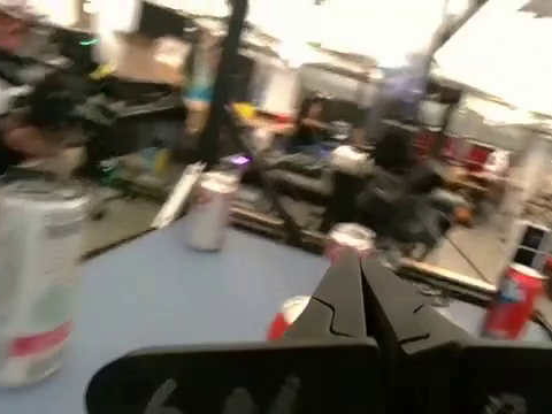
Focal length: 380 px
(1) Looking at this frame, how far are the fingertips from the silver can located at (30, 265)?
A. 0.139 m
B. 0.265 m
Solution: B.
